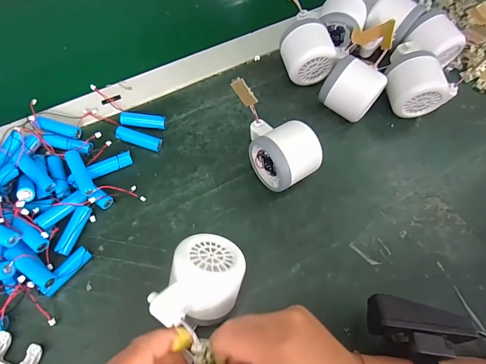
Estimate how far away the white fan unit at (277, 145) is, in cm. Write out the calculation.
Edge pixels: (238, 77), (301, 180)
Physical size ≈ 12.7 cm
Size in the image = √((301 - 238)² + (180 - 77)²) = 121 px
Focal length ≈ 330 px
Depth = focal length × physical size / size in the image = 330 × 12.7 / 121 = 34.6 cm
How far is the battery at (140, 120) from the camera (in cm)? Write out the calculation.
Edge pixels: (119, 118), (165, 123)
Physical size ≈ 5.3 cm
Size in the image = √((165 - 119)² + (123 - 118)²) = 46 px
Depth = focal length × physical size / size in the image = 330 × 5.3 / 46 = 38.0 cm
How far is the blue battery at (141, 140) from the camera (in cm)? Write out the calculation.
Edge pixels: (115, 130), (161, 146)
Physical size ≈ 5.4 cm
Size in the image = √((161 - 115)² + (146 - 130)²) = 49 px
Depth = focal length × physical size / size in the image = 330 × 5.4 / 49 = 36.4 cm
